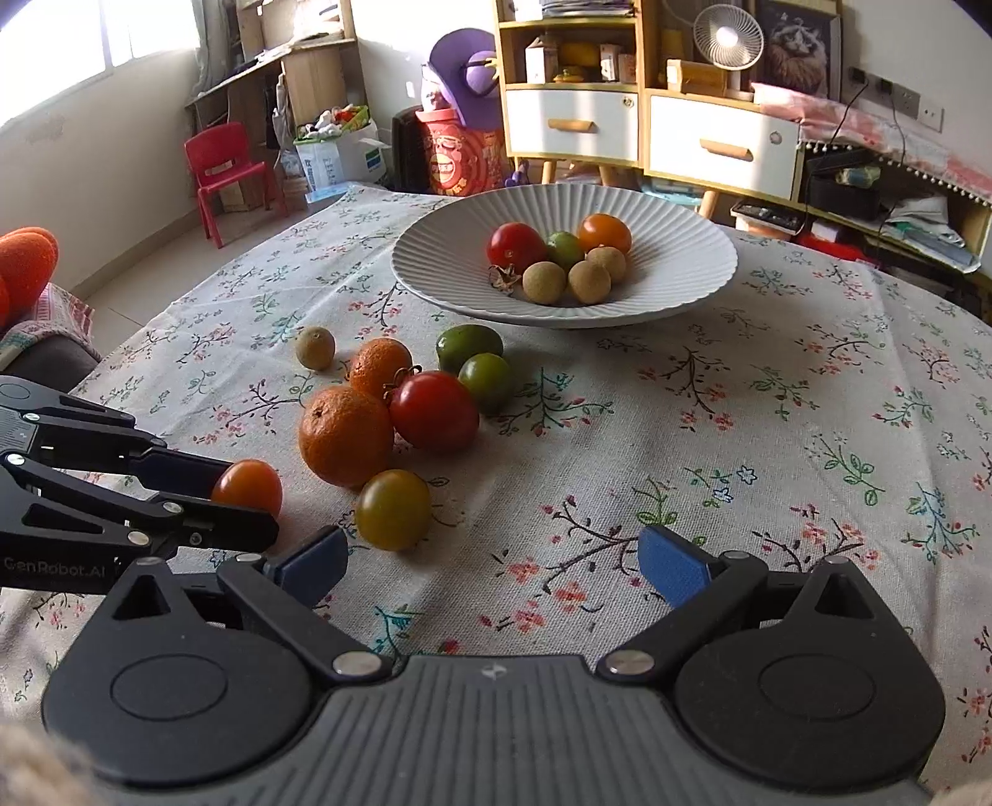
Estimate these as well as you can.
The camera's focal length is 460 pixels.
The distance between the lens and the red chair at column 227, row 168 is 155.2 cm.
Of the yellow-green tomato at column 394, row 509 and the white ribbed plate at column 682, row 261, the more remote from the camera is the white ribbed plate.
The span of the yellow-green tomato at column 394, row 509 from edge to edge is 2.8 cm.
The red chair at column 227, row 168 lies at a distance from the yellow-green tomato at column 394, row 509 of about 212.5 cm.
